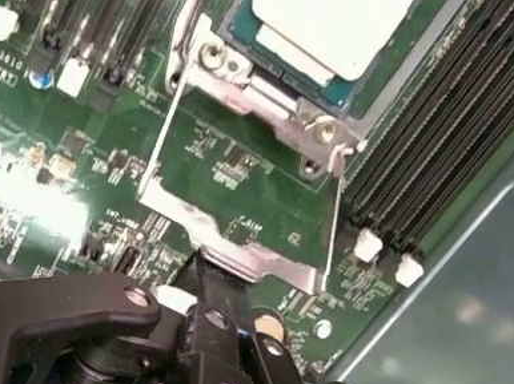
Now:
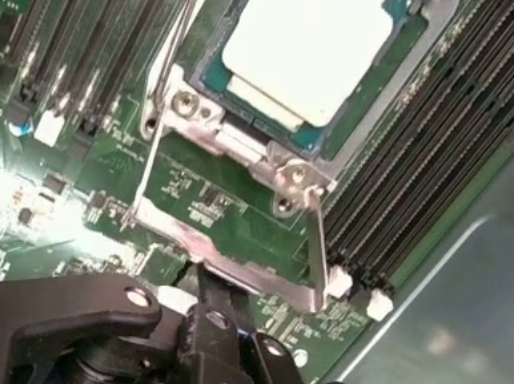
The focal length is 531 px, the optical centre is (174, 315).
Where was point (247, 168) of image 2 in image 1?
[273, 127]
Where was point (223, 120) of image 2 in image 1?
[251, 73]
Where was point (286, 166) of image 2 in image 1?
[315, 124]
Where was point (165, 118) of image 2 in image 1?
[190, 74]
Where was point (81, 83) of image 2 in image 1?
[106, 31]
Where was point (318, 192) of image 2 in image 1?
[347, 151]
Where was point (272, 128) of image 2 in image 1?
[301, 83]
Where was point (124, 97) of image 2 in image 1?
[148, 50]
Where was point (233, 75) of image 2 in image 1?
[263, 24]
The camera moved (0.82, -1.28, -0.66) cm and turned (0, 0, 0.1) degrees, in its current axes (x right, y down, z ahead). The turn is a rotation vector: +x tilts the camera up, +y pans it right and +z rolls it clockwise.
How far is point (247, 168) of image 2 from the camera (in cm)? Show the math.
Match in image 1: (273, 127)
Lens distortion: small
Corrected for the turn = (273, 127) rotated by (0, 0, -0.1) degrees = (273, 127)
Disparity in y = 127 - 168 = -41 px
Pixels from centre = 127 - 315 = -188 px
Depth = (focal length · move down - pixels from centre · move ahead) / disparity = (531 · (-1.28) - (-188) · (-0.66)) / (-41) = (-679.68 - 124.08) / (-41) = -803.76 / (-41) = 19.6 cm
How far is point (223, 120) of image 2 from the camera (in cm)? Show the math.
Match in image 1: (251, 73)
Lens distortion: small
Corrected for the turn = (251, 73) rotated by (0, 0, -0.1) degrees = (251, 73)
Disparity in y = 73 - 120 = -47 px
Pixels from centre = 73 - 315 = -242 px
Depth = (focal length · move down - pixels from centre · move ahead) / disparity = (531 · (-1.28) - (-242) · (-0.66)) / (-47) = (-679.68 - 159.72) / (-47) = -839.4 / (-47) = 17.9 cm
